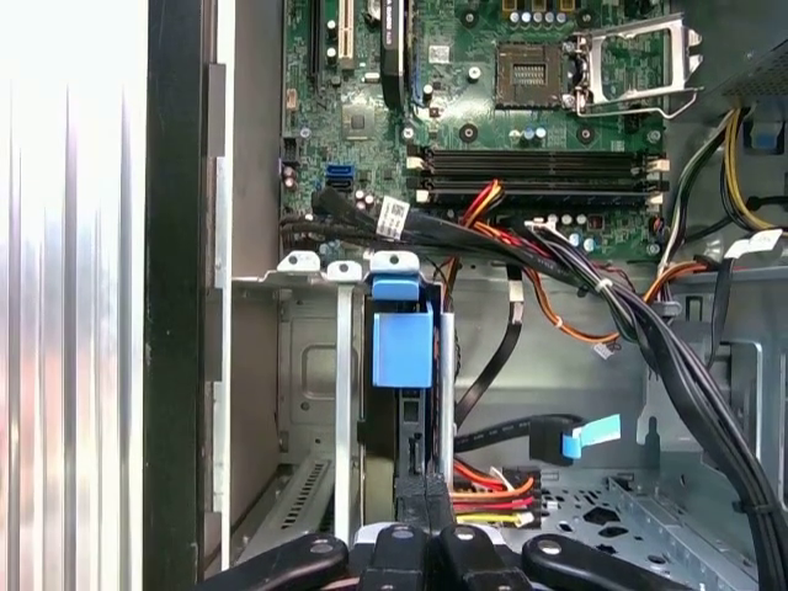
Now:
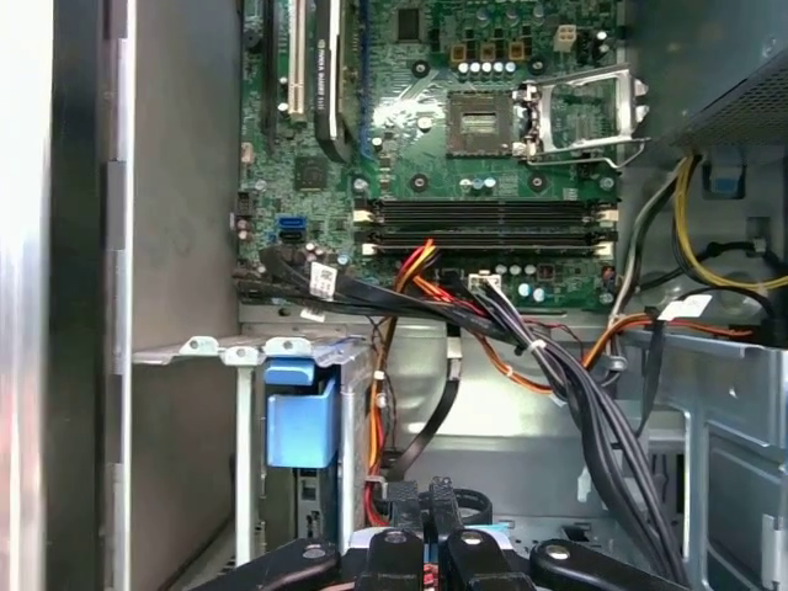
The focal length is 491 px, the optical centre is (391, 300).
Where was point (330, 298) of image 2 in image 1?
[397, 237]
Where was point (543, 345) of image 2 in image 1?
[610, 284]
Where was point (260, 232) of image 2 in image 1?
[305, 181]
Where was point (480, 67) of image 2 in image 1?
[531, 17]
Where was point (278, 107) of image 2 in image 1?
[326, 53]
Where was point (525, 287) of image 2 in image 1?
[575, 237]
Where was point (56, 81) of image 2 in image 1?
out of view
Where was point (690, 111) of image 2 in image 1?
[756, 53]
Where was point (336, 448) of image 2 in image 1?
[437, 369]
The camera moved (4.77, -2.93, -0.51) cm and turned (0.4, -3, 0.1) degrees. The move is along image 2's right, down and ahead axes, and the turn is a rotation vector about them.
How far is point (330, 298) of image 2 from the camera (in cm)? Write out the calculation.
Match in image 1: (397, 237)
Lens distortion: small
Without the rotation = (397, 237) rotated by (-0.4, 3, -0.1) degrees = (423, 240)
Shift in x = 423 − 330 = 93 px
Pixels from centre = 423 − 391 = 32 px
Depth = (focal length × move right − pixels from centre × move ahead) / shift = (491 × 4.77 − 32 × (-0.51)) / 93 = (2342.07 − (-16.32)) / 93 = 2358.39 / 93 = 25.4 cm
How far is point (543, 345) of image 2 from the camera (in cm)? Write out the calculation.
Match in image 1: (610, 284)
Lens distortion: small
Without the rotation = (610, 284) rotated by (-0.4, 3, -0.1) degrees = (642, 287)
Shift in x = 642 − 543 = 99 px
Pixels from centre = 642 − 391 = 251 px
Depth = (focal length × move right − pixels from centre × move ahead) / shift = (491 × 4.77 − 251 × (-0.51)) / 99 = (2342.07 − (-128.01)) / 99 = 2470.08 / 99 = 25.0 cm
